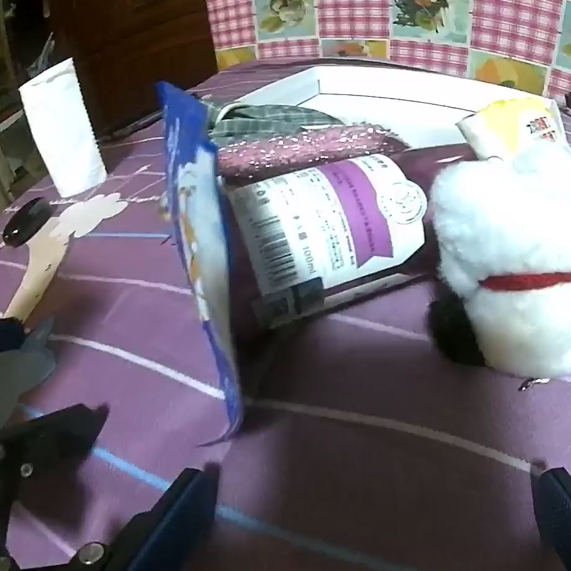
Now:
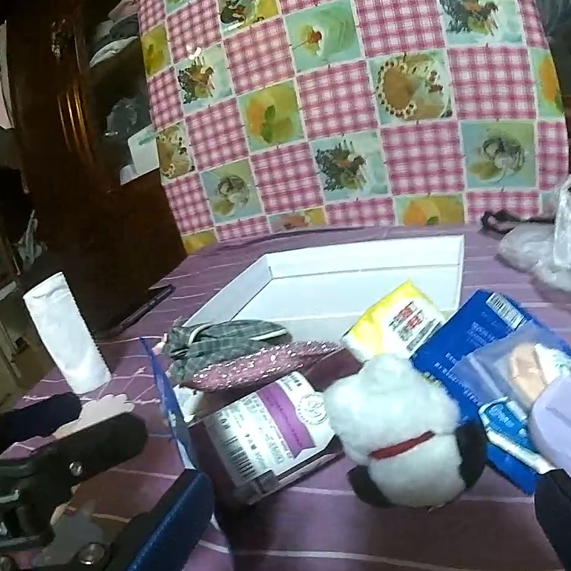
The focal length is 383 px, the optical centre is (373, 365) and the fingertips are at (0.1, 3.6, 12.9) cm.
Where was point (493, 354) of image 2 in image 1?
out of view
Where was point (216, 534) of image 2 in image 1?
[216, 371]
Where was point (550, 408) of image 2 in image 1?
out of view
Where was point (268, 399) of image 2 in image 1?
[336, 175]
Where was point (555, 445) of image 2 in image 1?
out of view
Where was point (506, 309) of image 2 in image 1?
out of view
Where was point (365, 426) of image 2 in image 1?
[499, 233]
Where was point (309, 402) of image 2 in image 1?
[397, 191]
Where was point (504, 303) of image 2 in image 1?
out of view
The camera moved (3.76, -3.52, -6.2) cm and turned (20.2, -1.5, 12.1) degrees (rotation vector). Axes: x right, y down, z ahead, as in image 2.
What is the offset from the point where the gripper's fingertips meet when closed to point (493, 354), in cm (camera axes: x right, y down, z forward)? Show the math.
Same point in image 1: out of view, so can't triangulate
Depth ≈ 21.9 cm
Right of the camera ≈ 7.2 cm
Down from the camera ≈ -0.7 cm
Offset = (right, down, depth) − fingertips = (7.2, -0.7, 21.9) − (0.1, 3.6, 12.9) = (7.1, -4.3, 9.0) cm
Would closing now pinch that exact spot? no
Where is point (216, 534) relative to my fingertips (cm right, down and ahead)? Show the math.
Same point in image 1: (216, 371)
Lens distortion: too large to triangulate
Depth ≈ 19.3 cm
Right of the camera ≈ -9.1 cm
Down from the camera ≈ 9.8 cm
Offset = (right, down, depth) − fingertips = (-9.1, 9.8, 19.3) − (0.1, 3.6, 12.9) = (-9.2, 6.2, 6.4) cm
Would closing now pinch that exact spot? no
